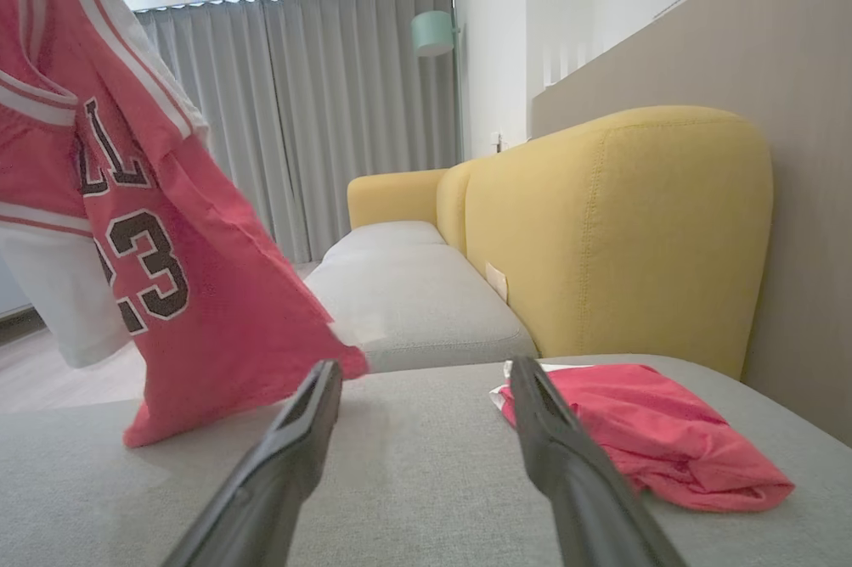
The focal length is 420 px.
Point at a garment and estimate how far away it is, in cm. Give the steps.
Location: (149, 252)
Edge pixels: (20, 284), (210, 156)
Apparent size = √((210 - 20)² + (284 - 156)²) = 229 px
Real size ≈ 16.3 cm
Depth = focal length × real size / apparent size = 420 × 16.3 / 229 = 29.9 cm
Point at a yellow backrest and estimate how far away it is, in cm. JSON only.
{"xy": [616, 227], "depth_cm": 58.8}
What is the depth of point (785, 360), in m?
0.62
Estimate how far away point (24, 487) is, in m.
0.34
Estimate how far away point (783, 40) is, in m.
0.57
